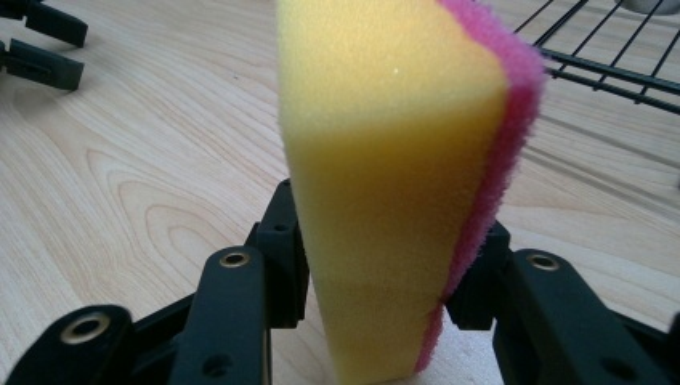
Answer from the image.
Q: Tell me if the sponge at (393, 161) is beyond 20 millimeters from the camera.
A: yes
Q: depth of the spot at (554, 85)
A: 220 millimeters
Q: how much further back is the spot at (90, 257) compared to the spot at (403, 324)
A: 91 millimeters
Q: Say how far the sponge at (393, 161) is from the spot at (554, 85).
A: 229 millimeters
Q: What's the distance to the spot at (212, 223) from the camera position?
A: 170 millimeters
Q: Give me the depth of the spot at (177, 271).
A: 154 millimeters
